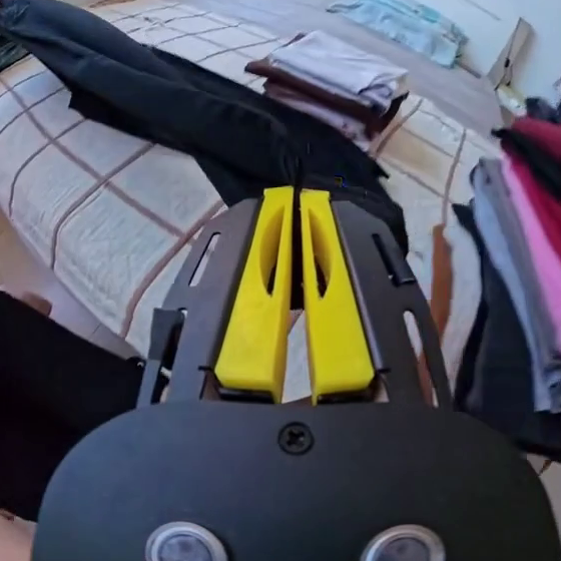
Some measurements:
For the spot at pixel (490, 254) versus the spot at pixel (197, 301), closer to the camera is the spot at pixel (197, 301).
The spot at pixel (445, 192) is at a depth of 53.8 centimeters.
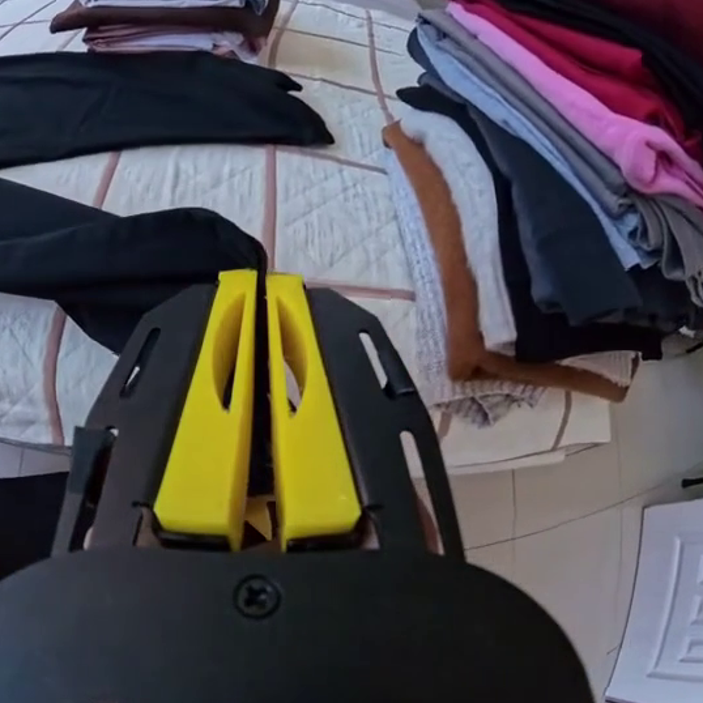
For the spot at pixel (52, 103) versus the spot at pixel (518, 217), closer to the camera is the spot at pixel (518, 217).
The spot at pixel (323, 156) is at a depth of 42.2 centimeters.
